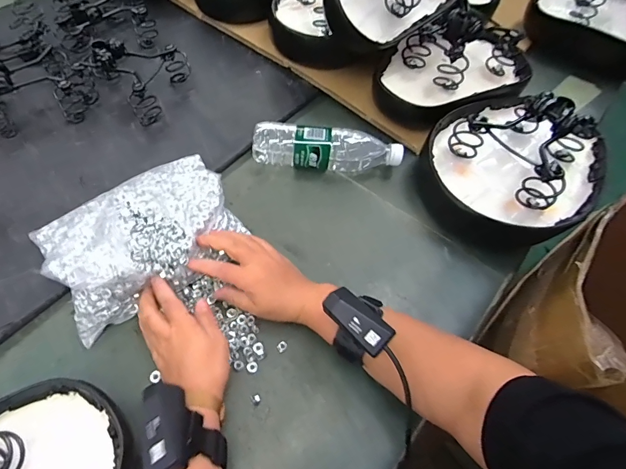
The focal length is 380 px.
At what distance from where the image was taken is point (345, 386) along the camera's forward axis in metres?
0.444

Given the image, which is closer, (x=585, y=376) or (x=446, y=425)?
(x=446, y=425)

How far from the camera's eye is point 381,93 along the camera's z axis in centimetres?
61.7

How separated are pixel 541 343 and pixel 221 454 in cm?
38.0

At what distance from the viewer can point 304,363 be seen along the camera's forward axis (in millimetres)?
452

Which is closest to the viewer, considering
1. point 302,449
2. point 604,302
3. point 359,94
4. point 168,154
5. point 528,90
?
point 302,449

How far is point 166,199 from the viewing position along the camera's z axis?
1.568 ft

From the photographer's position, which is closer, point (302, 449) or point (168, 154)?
point (302, 449)

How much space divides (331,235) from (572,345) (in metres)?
0.296

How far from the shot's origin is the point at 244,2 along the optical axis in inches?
26.99

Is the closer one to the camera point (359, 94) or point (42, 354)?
point (42, 354)

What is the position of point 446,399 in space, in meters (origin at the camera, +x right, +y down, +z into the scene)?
(0.120, 0.150, 0.364)

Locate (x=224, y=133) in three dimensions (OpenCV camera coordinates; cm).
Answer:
(-15.0, -16.9, 61.3)

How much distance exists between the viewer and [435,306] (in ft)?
1.667

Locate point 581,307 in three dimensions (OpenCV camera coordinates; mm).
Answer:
(286, 78, 440)

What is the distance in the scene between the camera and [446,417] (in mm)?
366

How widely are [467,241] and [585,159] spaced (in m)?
0.207

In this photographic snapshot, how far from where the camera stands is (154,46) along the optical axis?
2.343ft

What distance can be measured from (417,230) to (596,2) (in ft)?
2.006

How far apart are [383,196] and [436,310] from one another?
18.3cm

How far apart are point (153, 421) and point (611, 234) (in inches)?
43.09

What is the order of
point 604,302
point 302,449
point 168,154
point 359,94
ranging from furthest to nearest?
1. point 604,302
2. point 359,94
3. point 168,154
4. point 302,449

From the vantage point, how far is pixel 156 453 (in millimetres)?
282
